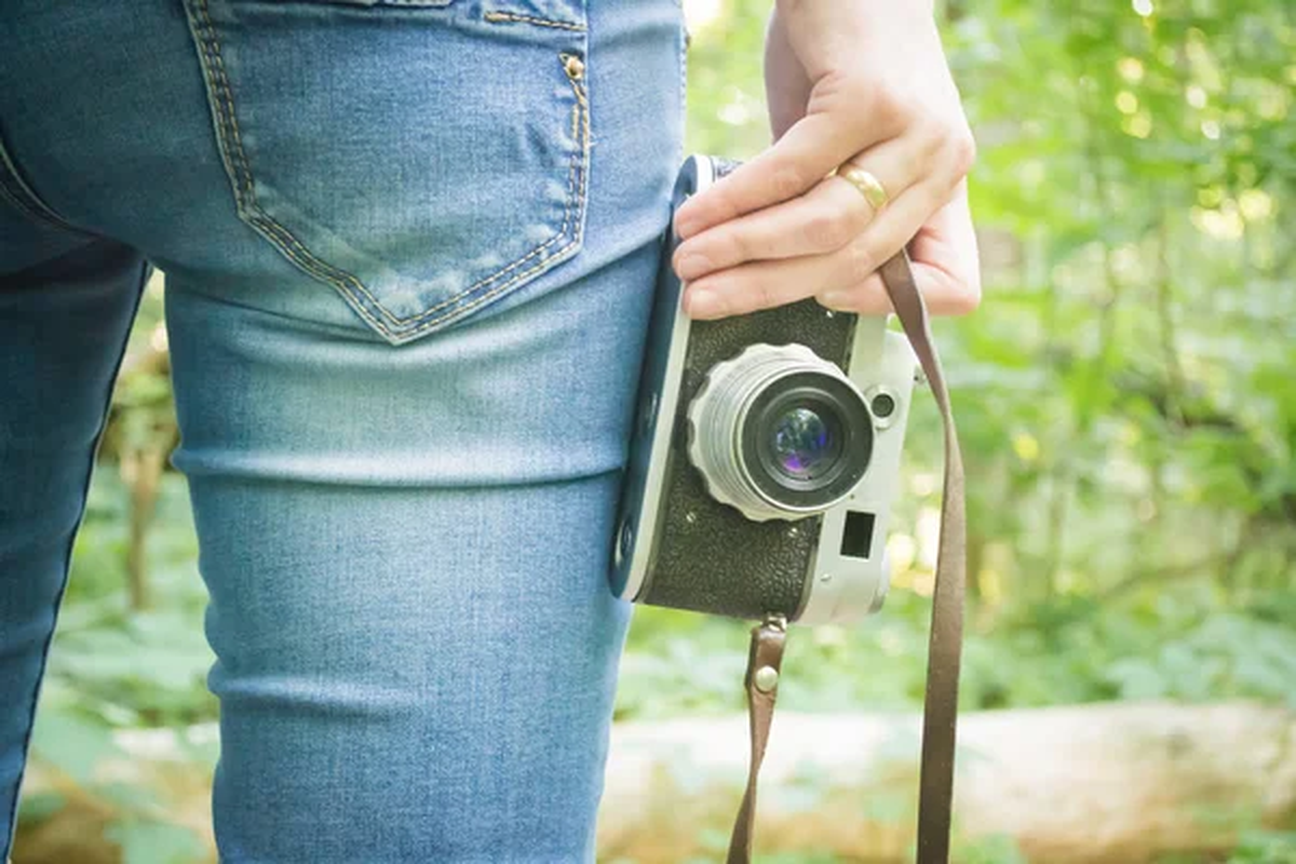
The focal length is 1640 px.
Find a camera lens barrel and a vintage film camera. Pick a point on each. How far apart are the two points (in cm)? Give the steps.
Camera lens barrel: at (780, 433), depth ≈ 46.5 cm
Vintage film camera: at (761, 459), depth ≈ 46.4 cm
Offset across the image ≈ 0.9 cm
Depth offset = 46.5 - 46.4 = 0.1 cm
Distance = √(offset across the image² + depth offset²) = √(0.9² + 0.1²) = 0.9 cm
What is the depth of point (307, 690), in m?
0.39
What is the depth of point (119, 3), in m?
0.37
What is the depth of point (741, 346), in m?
0.48
